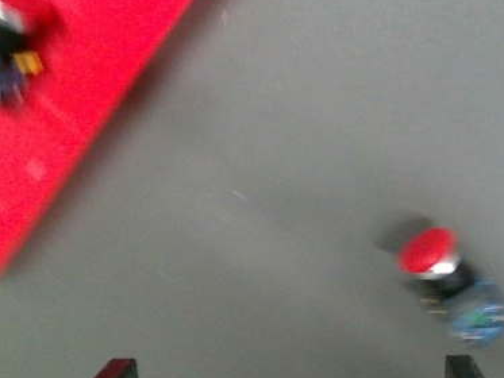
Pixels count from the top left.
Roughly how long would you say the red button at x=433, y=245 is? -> approx. 40 millimetres
